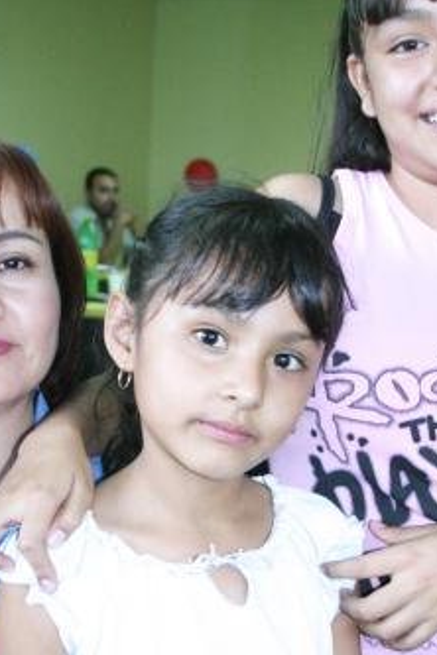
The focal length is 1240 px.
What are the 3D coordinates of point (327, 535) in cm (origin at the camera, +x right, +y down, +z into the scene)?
(11, 21, 123)

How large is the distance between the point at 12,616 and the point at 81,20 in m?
8.82

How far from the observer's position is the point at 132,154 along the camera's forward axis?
33.9ft

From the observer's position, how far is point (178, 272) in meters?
1.18

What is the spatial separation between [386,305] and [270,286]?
188mm

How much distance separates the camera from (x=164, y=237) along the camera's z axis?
121 cm

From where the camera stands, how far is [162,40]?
34.7 ft

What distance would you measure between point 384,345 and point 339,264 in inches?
3.8

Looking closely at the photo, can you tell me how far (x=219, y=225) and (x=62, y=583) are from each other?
37cm

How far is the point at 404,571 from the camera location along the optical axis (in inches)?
45.6

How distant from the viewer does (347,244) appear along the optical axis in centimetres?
132

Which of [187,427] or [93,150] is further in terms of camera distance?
[93,150]

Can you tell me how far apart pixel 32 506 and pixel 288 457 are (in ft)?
1.10

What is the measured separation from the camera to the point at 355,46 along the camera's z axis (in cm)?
140

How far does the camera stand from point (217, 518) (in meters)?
1.22

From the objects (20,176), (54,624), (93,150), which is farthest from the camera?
(93,150)

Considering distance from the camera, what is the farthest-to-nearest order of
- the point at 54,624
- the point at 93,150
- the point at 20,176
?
the point at 93,150
the point at 20,176
the point at 54,624

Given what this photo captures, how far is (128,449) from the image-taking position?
1.31 metres

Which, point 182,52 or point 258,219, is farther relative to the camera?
point 182,52

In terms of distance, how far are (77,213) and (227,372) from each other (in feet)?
25.8

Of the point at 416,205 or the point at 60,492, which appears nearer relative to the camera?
the point at 60,492

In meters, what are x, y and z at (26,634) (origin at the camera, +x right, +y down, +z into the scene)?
(-0.17, 0.27, 1.06)

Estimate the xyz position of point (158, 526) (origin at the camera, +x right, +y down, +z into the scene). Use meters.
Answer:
(-0.06, 0.19, 1.18)
